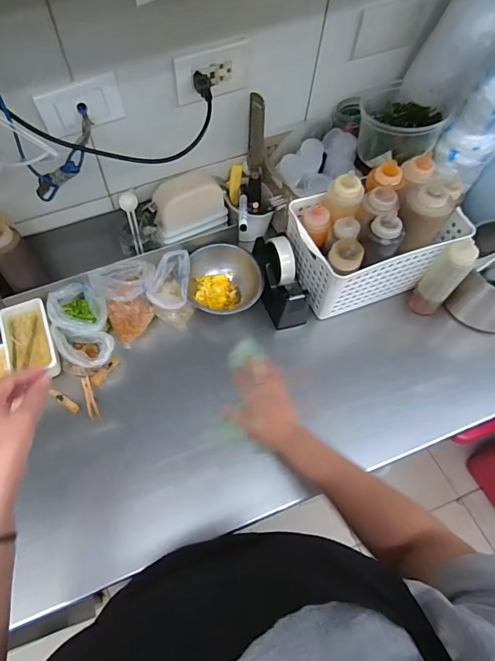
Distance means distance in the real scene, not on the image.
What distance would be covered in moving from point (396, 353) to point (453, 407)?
0.161 meters

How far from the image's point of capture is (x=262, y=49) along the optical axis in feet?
2.225

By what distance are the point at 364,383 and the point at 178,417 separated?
373 millimetres

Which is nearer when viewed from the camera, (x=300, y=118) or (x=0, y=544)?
(x=0, y=544)

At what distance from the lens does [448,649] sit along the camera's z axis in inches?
7.90

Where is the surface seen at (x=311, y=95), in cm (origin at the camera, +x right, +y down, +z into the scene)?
(11.2, -42.7, 74.8)

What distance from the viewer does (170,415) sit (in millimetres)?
629

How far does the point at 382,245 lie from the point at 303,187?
9.03 inches

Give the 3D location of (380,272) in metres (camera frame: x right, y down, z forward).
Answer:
(0.211, -0.091, 0.664)

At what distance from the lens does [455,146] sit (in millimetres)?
699

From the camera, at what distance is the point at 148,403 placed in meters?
0.630

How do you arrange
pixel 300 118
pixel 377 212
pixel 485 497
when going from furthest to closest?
pixel 485 497
pixel 300 118
pixel 377 212

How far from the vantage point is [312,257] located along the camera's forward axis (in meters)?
0.671

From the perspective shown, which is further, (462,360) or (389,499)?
(462,360)

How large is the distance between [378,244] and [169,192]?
367 millimetres

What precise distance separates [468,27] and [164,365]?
2.350 ft

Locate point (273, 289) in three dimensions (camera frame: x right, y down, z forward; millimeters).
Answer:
(42, -72, 710)

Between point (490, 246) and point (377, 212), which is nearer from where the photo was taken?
point (377, 212)

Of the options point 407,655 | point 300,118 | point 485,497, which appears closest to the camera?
point 407,655

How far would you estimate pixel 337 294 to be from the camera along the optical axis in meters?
0.675

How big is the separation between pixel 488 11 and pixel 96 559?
0.998 meters

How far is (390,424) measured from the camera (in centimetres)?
79.0

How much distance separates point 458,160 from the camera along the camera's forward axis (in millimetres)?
705
